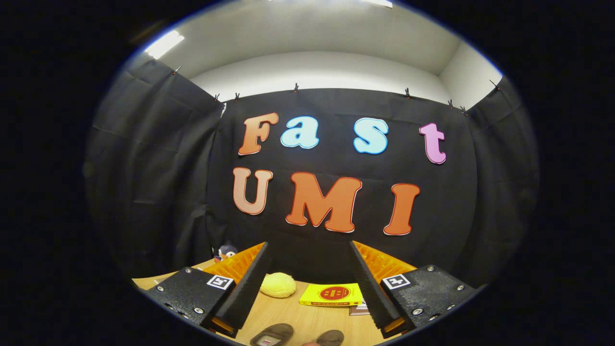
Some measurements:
1. How far does the spot at (267, 184) lie from the point of view of this shot, in cm?
90.8 cm.
2. Could you estimate how far the yellow book at pixel (331, 295) is from the camera, in cm?
Roughly 49.4 cm.
3. how far away is the spot at (273, 201) from the camera in this shot
Give it in cm.
About 88.4 cm from the camera.
4. How far away from the viewer does the spot at (324, 88) sit, in cm?
It's about 92.8 cm away.
5. What depth does the camera see the spot at (220, 107) at, in cm?
Maybe 120.1 cm.
6. The spot at (221, 243) vs the spot at (346, 134), which is nearer the lens?
The spot at (346, 134), I think.
